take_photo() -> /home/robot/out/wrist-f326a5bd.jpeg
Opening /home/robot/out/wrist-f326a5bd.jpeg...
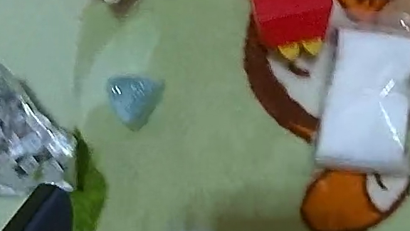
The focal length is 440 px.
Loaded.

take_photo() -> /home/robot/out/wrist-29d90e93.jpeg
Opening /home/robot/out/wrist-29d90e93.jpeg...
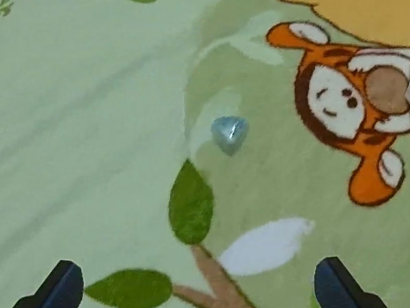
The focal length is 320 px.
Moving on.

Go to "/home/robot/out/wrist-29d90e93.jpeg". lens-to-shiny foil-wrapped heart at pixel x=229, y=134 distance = 13.2in
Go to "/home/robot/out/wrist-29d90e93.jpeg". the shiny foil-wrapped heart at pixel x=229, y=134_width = 1.5in
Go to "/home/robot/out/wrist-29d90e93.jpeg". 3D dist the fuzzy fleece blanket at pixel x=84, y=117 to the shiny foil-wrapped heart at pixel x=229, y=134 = 7.3in
